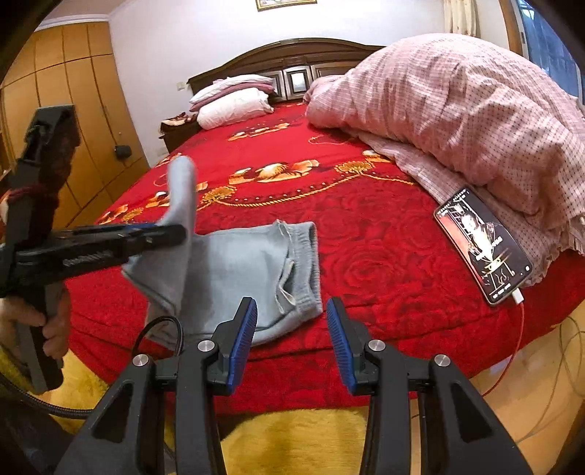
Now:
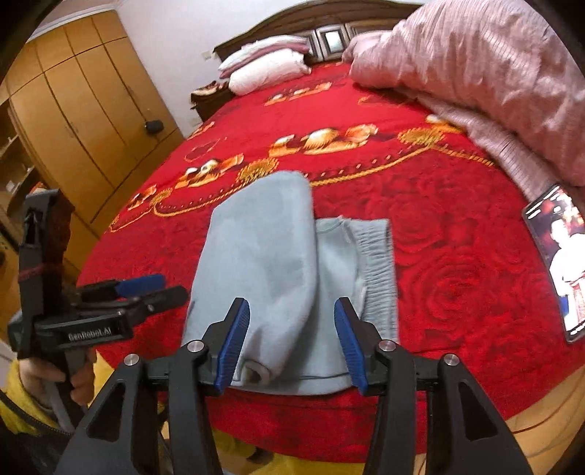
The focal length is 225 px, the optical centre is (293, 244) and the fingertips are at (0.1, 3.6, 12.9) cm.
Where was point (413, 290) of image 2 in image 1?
[333, 268]
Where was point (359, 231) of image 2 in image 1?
[291, 229]
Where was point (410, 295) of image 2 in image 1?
[330, 272]
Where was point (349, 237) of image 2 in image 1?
[283, 233]
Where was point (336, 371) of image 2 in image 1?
[275, 318]
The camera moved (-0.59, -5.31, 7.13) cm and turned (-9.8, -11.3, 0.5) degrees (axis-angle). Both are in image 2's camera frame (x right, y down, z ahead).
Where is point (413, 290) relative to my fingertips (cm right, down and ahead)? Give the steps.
Match in image 1: (333, 268)
Lens distortion: too large to triangulate
Estimated depth ≈ 16.5 cm
Right of the camera ≈ 10.0 cm
Down from the camera ≈ 3.8 cm
Offset = (right, down, depth) − fingertips = (10.0, 3.8, 16.5) − (0.1, 3.6, 12.9) = (9.9, 0.2, 3.6) cm
Is that point where the fingertips would close? no
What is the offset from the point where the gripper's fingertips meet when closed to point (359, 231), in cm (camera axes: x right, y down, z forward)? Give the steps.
Match in image 1: (291, 229)
Lens distortion: small
Without the rotation = (291, 229) rotated by (9.8, 11.3, -0.5) degrees = (336, 189)
Parallax in y = 189 − 231 = -42 px
Pixels from centre = 189 − 244 = -55 px
Depth = (focal length × move down − pixels from centre × move ahead) / parallax = (225 × (-5.31) − (-55) × 7.13) / (-42) = (-1194.75 − (-392.15)) / (-42) = -802.6 / (-42) = 19.1 cm
Right of the camera ≈ 5.8 cm
Down from the camera ≈ -1.1 cm
Offset = (right, down, depth) − fingertips = (5.8, -1.1, 19.1) − (0.1, 3.6, 12.9) = (5.7, -4.7, 6.2) cm
Is that point where the fingertips would close? no
